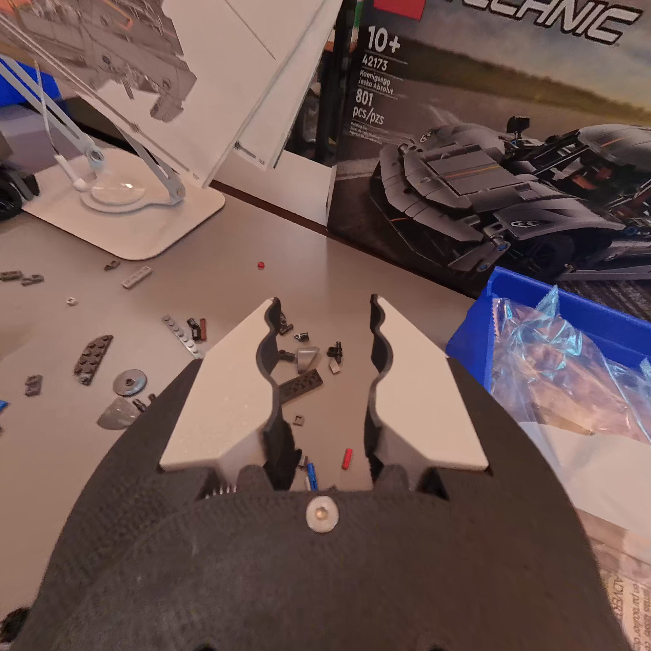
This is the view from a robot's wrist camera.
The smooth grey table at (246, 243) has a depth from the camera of 353 mm.
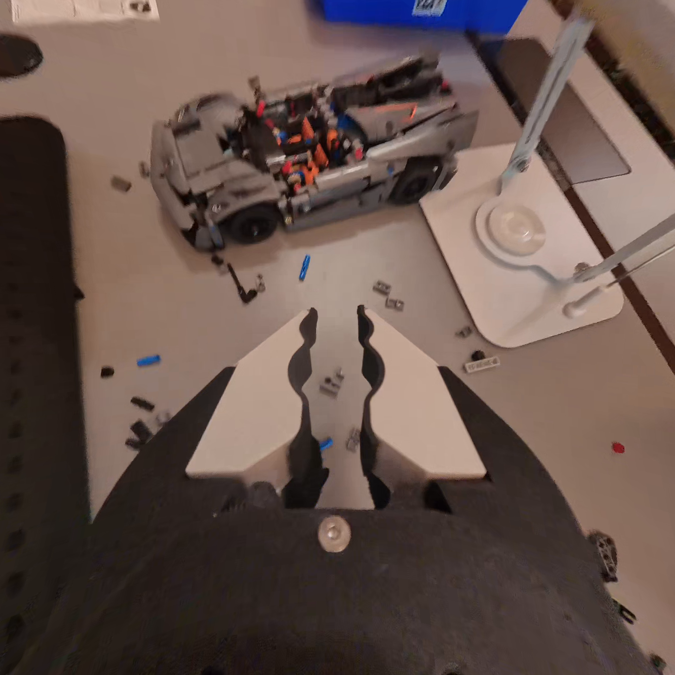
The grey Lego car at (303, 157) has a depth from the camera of 247 mm.
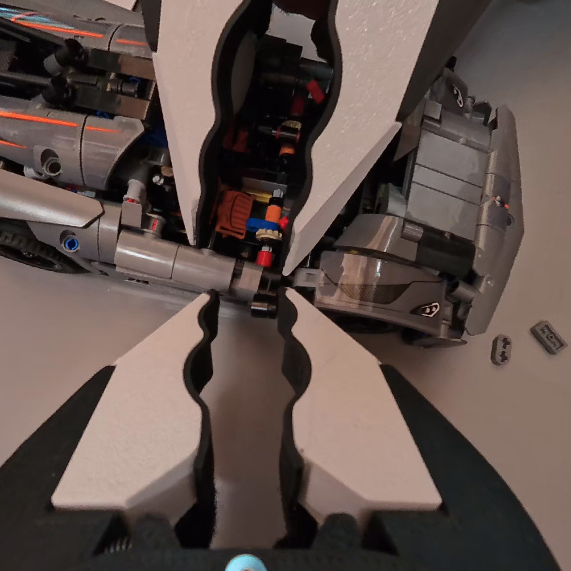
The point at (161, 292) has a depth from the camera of 187 mm.
